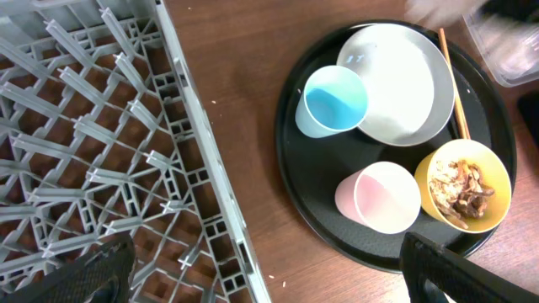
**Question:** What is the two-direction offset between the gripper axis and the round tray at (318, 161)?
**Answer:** right 6.7 cm, then down 10.6 cm

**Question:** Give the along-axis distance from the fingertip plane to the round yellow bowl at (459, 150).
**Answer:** 26.8 cm

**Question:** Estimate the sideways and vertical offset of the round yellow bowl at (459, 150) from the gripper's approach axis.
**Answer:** right 26.3 cm, then down 9.1 cm

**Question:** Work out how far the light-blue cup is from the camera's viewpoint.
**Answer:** 35.5 cm

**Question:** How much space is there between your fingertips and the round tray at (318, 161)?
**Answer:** 29.2 cm

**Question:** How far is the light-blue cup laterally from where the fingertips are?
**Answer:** right 8.3 cm

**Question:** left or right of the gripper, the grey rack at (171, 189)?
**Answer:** left

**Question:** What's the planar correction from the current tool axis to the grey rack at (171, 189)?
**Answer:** left 12.1 cm, then down 11.7 cm

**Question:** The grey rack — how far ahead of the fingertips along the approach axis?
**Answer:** 21.0 cm

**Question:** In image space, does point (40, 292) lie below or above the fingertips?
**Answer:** below

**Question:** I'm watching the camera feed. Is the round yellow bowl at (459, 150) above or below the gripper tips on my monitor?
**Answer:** above

